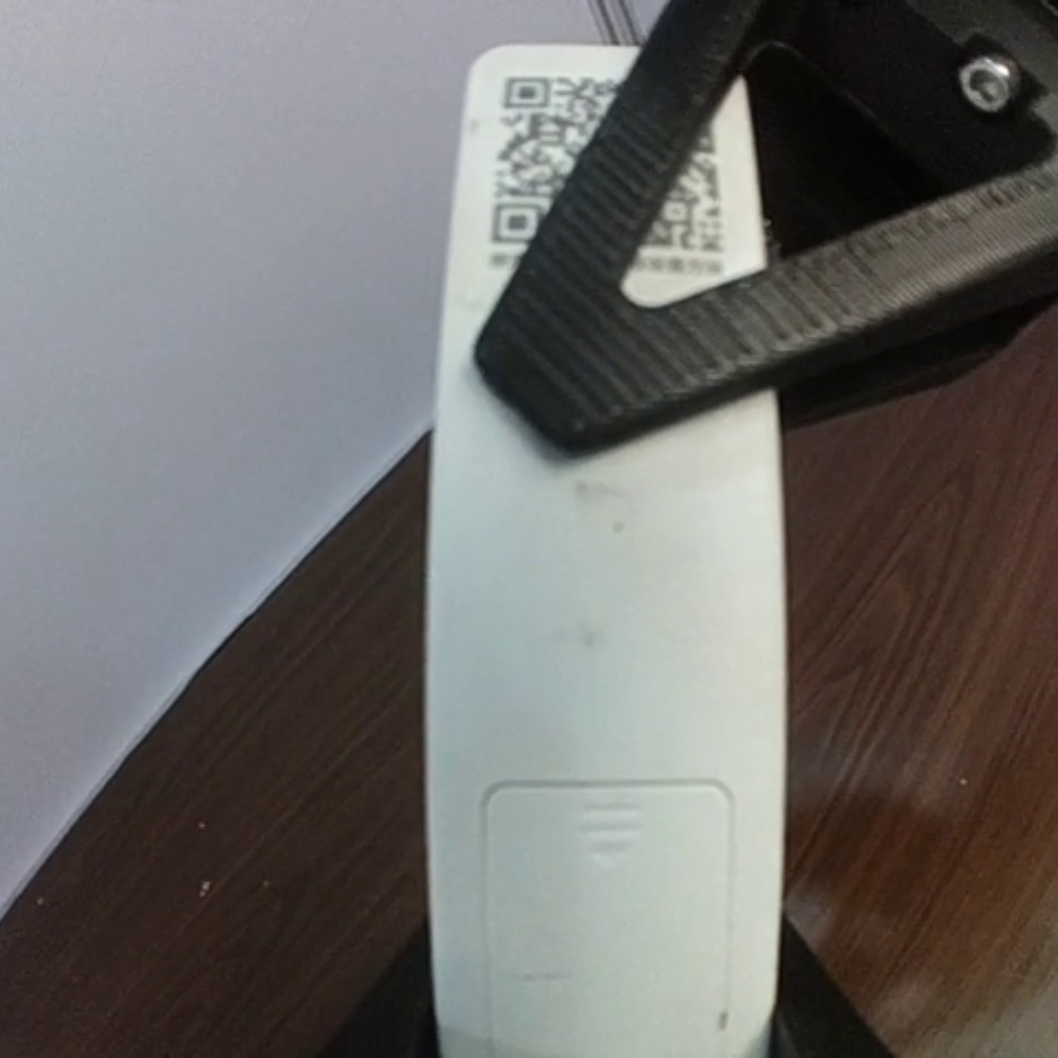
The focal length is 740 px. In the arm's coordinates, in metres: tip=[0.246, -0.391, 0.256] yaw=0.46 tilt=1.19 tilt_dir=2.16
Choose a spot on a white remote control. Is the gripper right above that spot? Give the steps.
White remote control: at (600, 662)
Spot straight below the gripper: (604, 935)
Gap right in the image ~ 0.013 m
Gap up in the image ~ 0.016 m
Image right, in the arm's axes = (cos(yaw), sin(yaw)) = (cos(0.46), sin(0.46)) = (0.896, 0.444)
Image up, in the arm's axes = (-sin(yaw), cos(yaw)) = (-0.444, 0.896)
Move = gap right * image right + gap up * image up = 0.013 * (0.896, 0.444) + 0.016 * (-0.444, 0.896) = (0.005, 0.020) m
Goal = tip + move = (0.246, -0.391) + (0.005, 0.020) = (0.251, -0.371) m
Length of the move = sqrt(0.005**2 + 0.020**2) = 0.021 m
Lined up (within 0.02 m)? 0.021 >= 0.02, so no
